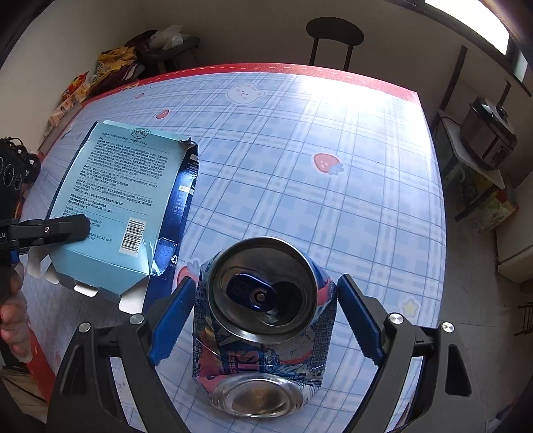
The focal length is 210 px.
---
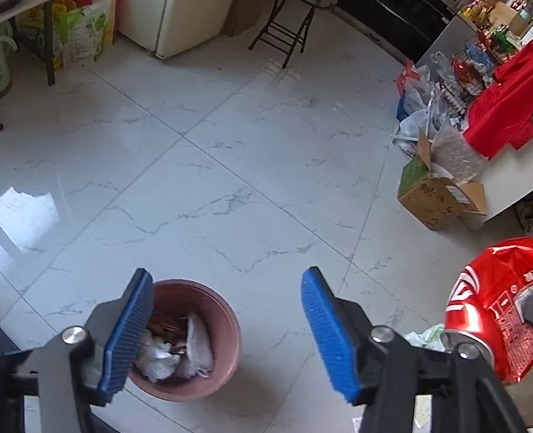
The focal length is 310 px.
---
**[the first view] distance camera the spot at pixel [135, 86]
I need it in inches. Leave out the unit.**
15.2

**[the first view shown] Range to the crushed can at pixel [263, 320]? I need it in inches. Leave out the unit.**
3.6

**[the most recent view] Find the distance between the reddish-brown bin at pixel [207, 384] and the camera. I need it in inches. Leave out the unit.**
23.1

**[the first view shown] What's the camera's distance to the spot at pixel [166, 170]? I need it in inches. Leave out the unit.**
7.0

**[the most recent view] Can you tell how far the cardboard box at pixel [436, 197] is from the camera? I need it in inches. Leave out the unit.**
52.2

